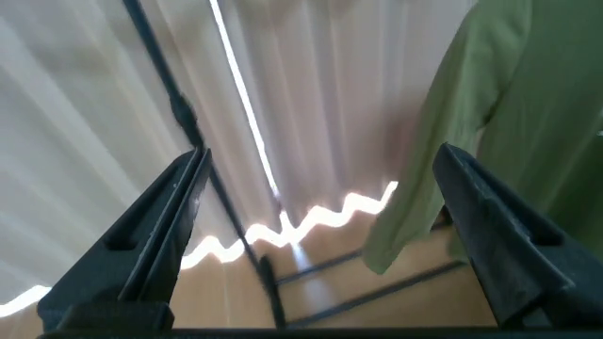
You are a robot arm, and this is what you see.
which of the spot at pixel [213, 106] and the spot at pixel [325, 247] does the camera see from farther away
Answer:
spot at pixel [325, 247]
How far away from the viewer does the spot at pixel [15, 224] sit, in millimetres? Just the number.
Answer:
845
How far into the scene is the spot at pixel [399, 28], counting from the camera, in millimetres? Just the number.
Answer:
736
